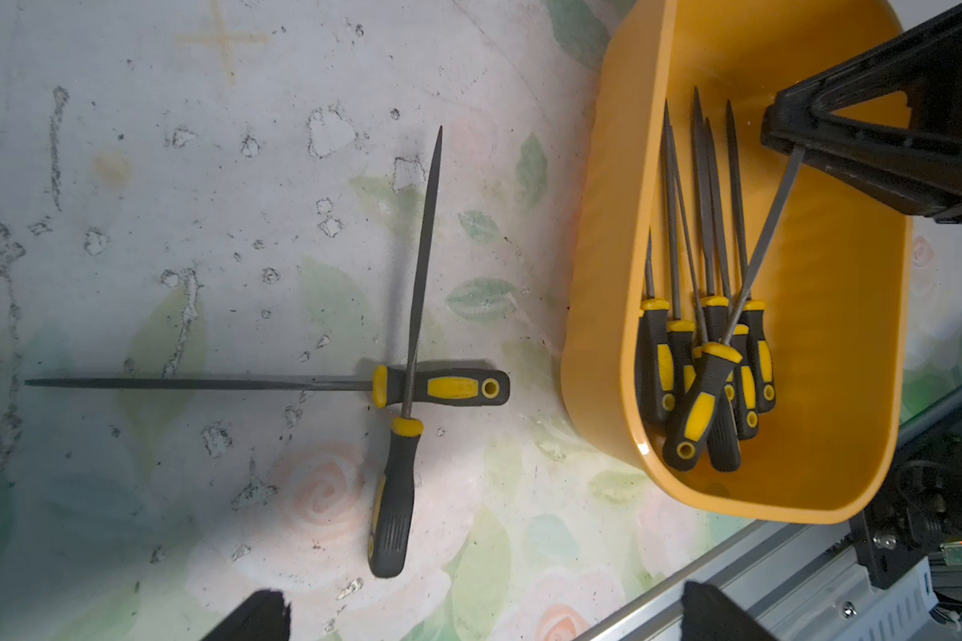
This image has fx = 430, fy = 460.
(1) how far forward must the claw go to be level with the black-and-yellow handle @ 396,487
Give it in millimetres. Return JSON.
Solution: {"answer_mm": 65}
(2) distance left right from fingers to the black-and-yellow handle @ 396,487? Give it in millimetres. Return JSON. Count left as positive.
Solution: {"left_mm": 35}
